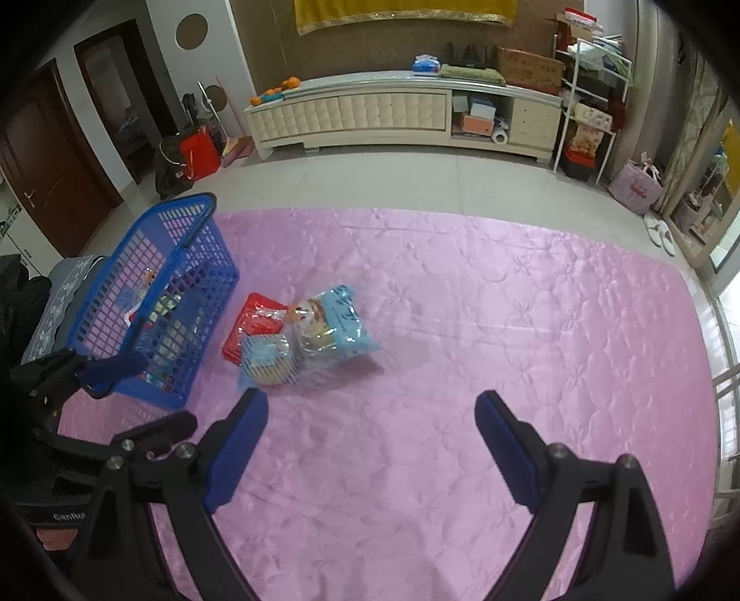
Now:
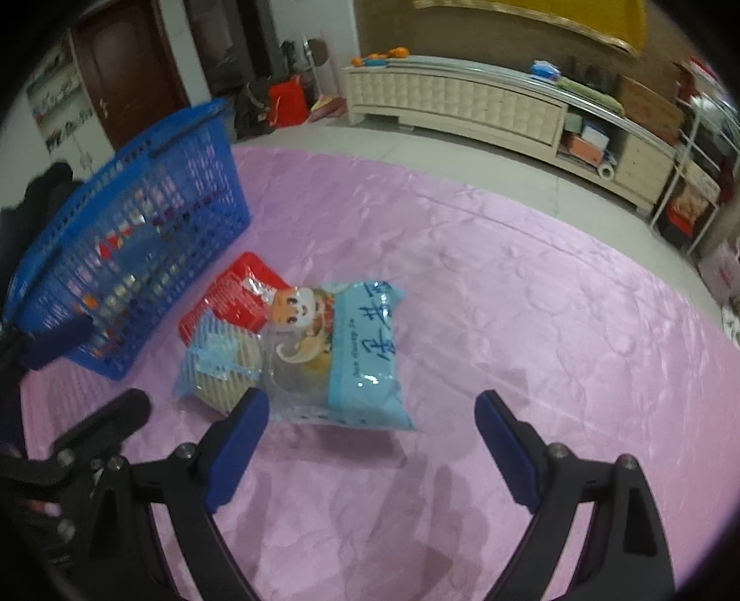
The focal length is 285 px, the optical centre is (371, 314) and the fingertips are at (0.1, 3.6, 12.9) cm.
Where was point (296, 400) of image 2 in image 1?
[320, 353]
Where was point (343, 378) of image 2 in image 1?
[339, 334]
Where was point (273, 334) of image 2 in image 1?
[296, 327]
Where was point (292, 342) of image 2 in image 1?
[307, 327]
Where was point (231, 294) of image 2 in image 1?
[252, 321]
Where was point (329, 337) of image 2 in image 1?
[325, 319]
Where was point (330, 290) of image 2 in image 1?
[316, 298]
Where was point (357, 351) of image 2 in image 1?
[341, 320]
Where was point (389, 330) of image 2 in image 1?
[353, 307]
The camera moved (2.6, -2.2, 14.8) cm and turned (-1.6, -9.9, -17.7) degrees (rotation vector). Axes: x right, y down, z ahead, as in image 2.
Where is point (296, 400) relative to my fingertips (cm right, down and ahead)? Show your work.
Same point in image 1: (320, 353)
Lens distortion: small
Corrected for the turn = (320, 353) rotated by (1.6, 9.9, 17.7) degrees = (361, 335)
Shift in x = 361 − 296 = 65 px
Pixels from centre = 361 − 371 = -10 px
Depth = (focal length × move right − pixels from centre × move ahead) ÷ shift = (285 × 2.6 − (-10) × 14.8) ÷ 65 = (741 − (-148)) ÷ 65 = 889 ÷ 65 = 13.7 cm
Right of the camera ≈ -3.8 cm
Down from the camera ≈ 4.4 cm
Offset = (right, down, depth) − fingertips = (-3.8, 4.4, 13.7) − (0.1, 3.6, 12.9) = (-3.9, 0.8, 0.8) cm
Is that point where the fingertips would close? maybe
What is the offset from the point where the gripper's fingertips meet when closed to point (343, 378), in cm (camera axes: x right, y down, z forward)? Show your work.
Same point in image 1: (339, 334)
Lens distortion: small
Corrected for the turn = (339, 334) rotated by (1.6, 9.9, 17.7) degrees = (384, 323)
Shift in y = 323 − 378 = -55 px
Pixels from centre = 323 − 314 = 9 px
Depth = (focal length × move down − pixels from centre × move ahead) ÷ shift = (285 × (-2.2) − 9 × 14.8) ÷ (-55) = (-627 − 133.2) ÷ (-55) = -760.2 ÷ (-55) = 13.8 cm
Right of the camera = (x − centre x) × depth ÷ focal length = (343 − 371) × 13.8 ÷ 285 = -1.4 cm
Down from the camera = (y − centre y) × depth ÷ focal length = (378 − 314) × 13.8 ÷ 285 = 3.1 cm
Offset = (right, down, depth) − fingertips = (-1.4, 3.1, 13.8) − (0.1, 3.6, 12.9) = (-1.5, -0.5, 0.9) cm
Is that point where the fingertips would close? maybe
